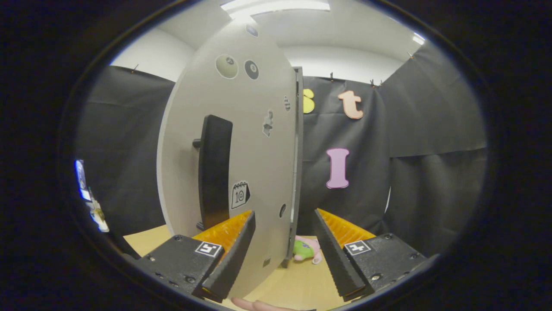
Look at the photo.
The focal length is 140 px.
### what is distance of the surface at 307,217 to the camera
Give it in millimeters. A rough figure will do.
896

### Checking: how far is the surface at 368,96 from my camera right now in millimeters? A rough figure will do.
833

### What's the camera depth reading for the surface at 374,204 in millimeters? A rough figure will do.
784

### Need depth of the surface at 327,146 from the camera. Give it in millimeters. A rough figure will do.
908

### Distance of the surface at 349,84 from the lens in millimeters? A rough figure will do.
877

